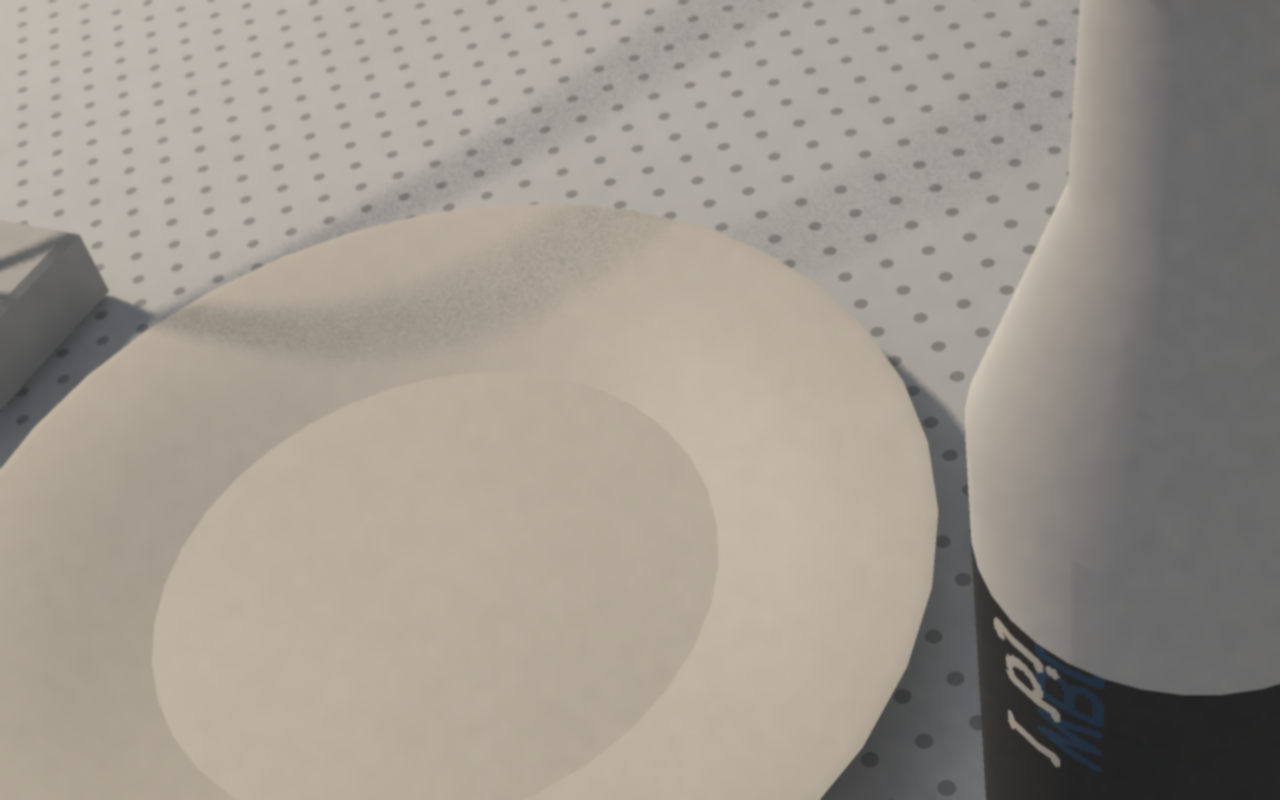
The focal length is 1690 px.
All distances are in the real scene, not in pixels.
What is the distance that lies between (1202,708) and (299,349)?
30.3 centimetres

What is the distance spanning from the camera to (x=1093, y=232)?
0.654 ft

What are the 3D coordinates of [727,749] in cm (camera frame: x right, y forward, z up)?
(1.8, 35.4, -7.3)

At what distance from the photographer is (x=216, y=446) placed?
1.494ft

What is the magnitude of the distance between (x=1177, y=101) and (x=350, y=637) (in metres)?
0.273

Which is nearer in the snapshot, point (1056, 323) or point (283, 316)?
point (1056, 323)

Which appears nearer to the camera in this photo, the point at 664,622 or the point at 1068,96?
the point at 664,622

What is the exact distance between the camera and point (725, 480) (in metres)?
0.417

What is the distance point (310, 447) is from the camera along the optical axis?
0.454 m

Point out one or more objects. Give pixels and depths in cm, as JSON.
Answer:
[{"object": "plate", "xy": [469, 529], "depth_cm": 42.2}]

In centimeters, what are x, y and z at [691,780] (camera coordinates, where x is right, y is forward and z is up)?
(1.1, 35.1, -7.9)

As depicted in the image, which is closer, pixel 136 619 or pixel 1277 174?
pixel 1277 174

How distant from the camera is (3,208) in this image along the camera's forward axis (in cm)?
56.9

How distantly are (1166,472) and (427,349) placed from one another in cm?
29.2

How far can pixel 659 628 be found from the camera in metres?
0.390

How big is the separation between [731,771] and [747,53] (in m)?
0.283

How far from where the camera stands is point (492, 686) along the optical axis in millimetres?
387

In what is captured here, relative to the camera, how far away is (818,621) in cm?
37.2
